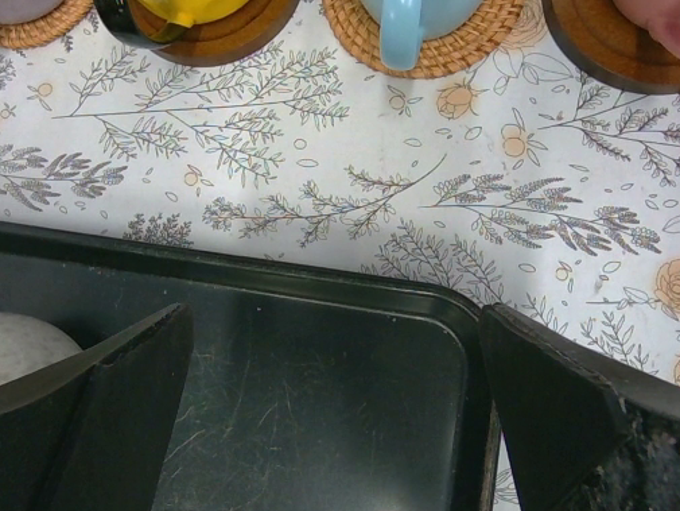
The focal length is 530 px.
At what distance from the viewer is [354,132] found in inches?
10.85

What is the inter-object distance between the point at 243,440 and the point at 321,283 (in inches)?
3.49

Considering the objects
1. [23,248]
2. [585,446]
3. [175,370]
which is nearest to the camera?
[585,446]

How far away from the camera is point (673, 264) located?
24.8 centimetres

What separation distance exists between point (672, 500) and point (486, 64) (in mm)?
246

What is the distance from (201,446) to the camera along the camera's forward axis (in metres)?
0.265

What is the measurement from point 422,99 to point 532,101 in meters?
0.056

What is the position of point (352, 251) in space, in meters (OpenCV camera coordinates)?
(0.006, -0.002, 0.268)

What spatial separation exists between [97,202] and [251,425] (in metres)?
0.147

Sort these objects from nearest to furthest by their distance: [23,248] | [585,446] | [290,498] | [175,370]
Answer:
[585,446] → [175,370] → [290,498] → [23,248]

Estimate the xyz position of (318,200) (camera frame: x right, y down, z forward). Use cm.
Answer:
(-1.1, -2.9, 27.3)

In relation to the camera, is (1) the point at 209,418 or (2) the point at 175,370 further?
(1) the point at 209,418

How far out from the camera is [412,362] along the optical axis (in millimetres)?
257

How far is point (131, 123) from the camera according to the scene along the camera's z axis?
0.292 meters

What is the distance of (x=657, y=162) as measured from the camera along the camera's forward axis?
0.837 feet

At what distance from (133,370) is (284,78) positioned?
0.213m

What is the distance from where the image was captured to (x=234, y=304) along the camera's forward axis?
0.271 metres

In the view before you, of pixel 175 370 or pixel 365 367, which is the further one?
pixel 365 367

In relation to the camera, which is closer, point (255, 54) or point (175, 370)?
point (175, 370)

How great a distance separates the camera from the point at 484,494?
0.731 ft

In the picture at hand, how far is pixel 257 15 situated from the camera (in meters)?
0.279

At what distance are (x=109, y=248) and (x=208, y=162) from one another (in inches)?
2.67

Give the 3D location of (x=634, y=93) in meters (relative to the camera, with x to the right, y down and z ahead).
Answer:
(0.147, -0.081, 0.260)
